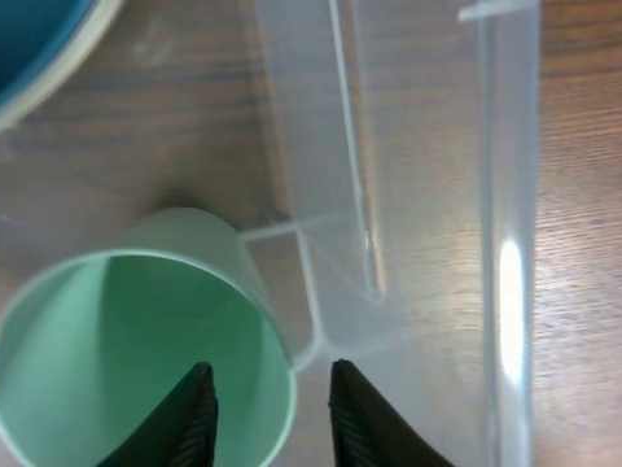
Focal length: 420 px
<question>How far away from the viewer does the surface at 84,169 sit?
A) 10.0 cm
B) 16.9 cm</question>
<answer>B</answer>
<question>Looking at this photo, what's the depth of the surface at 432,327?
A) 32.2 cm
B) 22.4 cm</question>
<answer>B</answer>
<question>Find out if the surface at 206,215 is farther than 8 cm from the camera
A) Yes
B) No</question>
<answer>A</answer>
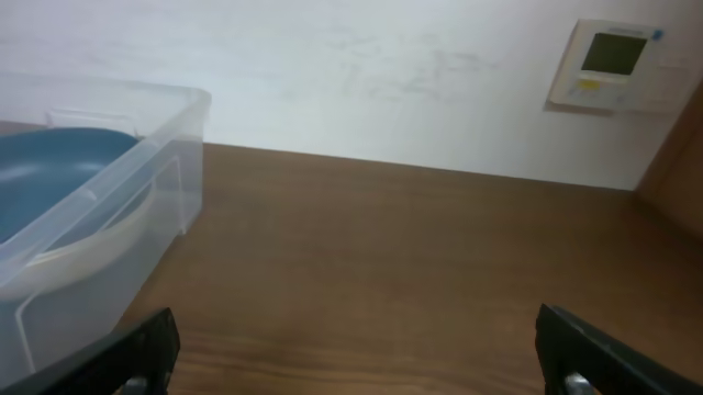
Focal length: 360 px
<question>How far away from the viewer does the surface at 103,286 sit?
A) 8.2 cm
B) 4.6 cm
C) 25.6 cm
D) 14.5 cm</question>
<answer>C</answer>
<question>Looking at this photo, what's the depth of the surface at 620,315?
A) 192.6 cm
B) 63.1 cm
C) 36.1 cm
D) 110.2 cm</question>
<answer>C</answer>
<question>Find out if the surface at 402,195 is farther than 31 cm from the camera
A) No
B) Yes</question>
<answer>B</answer>
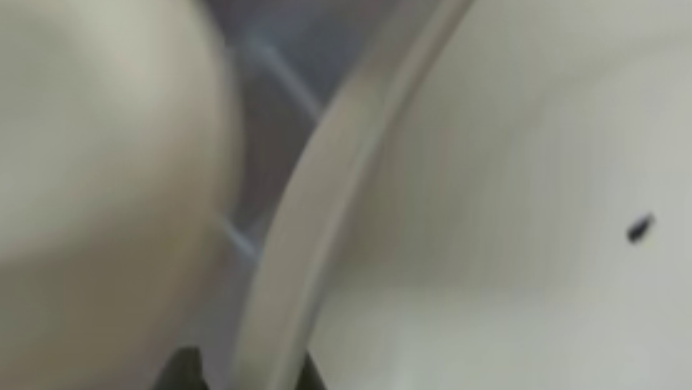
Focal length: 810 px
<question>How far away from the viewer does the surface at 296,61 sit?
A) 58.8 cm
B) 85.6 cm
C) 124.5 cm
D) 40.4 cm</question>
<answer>D</answer>
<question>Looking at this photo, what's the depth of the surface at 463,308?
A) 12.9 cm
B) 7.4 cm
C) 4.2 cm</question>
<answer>A</answer>
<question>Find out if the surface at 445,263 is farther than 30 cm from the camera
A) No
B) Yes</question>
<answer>A</answer>
